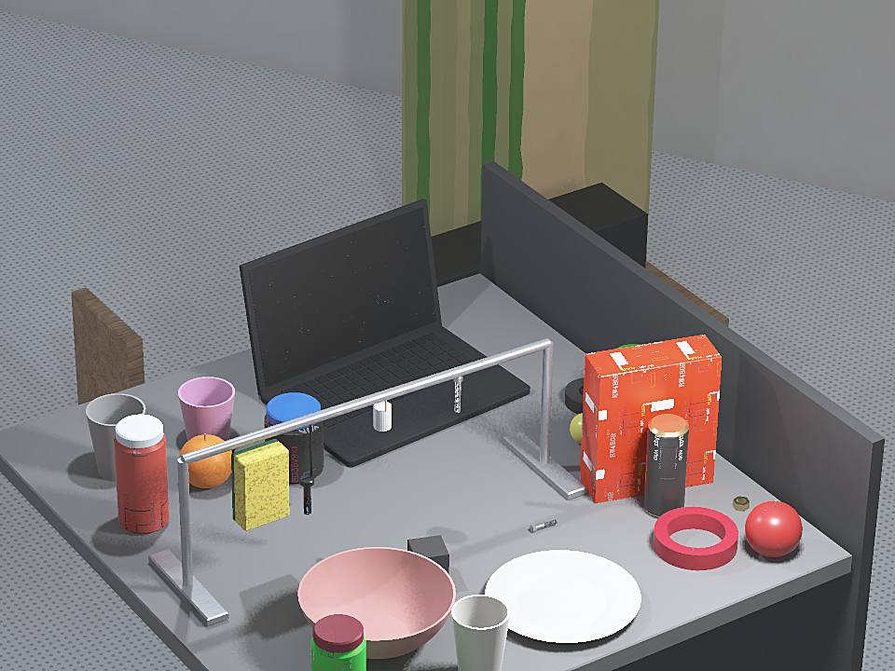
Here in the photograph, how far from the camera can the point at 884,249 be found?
21.366 feet

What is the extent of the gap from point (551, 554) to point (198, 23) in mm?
3522

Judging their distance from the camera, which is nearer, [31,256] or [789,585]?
[789,585]

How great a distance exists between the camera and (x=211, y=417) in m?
4.105

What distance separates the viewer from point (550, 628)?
381.5cm

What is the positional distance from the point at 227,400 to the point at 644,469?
0.572 metres

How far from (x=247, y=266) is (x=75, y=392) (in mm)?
1880

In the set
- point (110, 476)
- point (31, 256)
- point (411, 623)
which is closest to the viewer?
point (411, 623)

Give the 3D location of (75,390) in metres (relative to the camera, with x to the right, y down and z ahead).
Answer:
(-0.724, 0.106, 6.010)

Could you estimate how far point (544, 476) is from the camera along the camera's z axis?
13.453 ft

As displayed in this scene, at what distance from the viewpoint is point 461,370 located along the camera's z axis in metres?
3.958

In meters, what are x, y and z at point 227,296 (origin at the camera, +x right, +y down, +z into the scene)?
(-0.452, -0.079, 6.318)

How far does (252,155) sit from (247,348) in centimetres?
81.6

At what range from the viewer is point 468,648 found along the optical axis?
3682mm

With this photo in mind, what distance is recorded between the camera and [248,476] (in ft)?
12.501

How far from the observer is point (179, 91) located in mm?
7104

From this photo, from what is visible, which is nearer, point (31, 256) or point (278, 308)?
point (278, 308)

